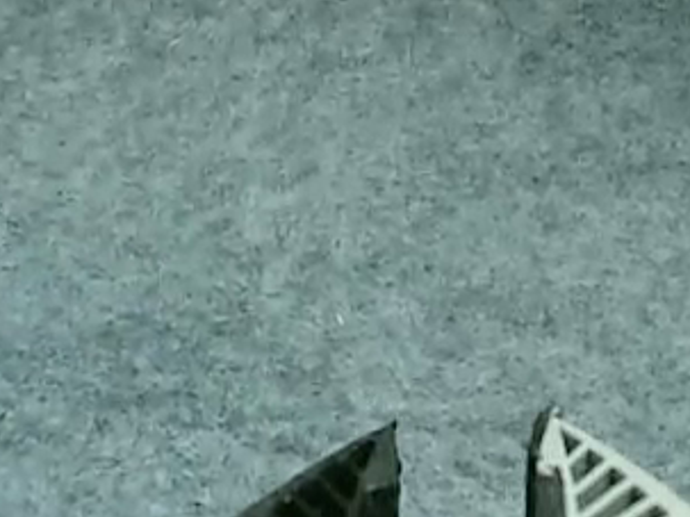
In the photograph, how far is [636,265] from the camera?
208 mm

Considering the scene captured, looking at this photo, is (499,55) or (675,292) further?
(499,55)

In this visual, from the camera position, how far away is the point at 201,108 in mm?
222

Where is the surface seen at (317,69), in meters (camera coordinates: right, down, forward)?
(-0.006, -0.041, 0.225)

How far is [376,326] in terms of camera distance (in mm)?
204

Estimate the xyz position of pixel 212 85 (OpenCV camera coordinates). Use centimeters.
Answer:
(-2.8, -3.7, 22.4)

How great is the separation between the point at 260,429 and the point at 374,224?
0.05m

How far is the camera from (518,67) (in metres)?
0.22

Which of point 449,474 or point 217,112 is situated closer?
point 449,474

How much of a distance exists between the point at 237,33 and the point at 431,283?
0.07 meters

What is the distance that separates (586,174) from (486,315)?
1.52 inches

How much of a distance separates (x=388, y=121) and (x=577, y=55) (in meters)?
0.04

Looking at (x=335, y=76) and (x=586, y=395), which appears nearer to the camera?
(x=586, y=395)

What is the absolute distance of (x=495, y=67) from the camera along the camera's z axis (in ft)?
0.74

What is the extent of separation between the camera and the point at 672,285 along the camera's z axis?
20.6 cm

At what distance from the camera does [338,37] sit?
0.748ft

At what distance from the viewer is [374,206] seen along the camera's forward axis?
0.21 metres

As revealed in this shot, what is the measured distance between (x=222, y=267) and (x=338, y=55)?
0.177ft

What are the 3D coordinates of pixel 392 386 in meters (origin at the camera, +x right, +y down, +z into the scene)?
(0.009, 0.025, 0.200)

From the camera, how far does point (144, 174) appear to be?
0.22 metres

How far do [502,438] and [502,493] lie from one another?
1.1 cm
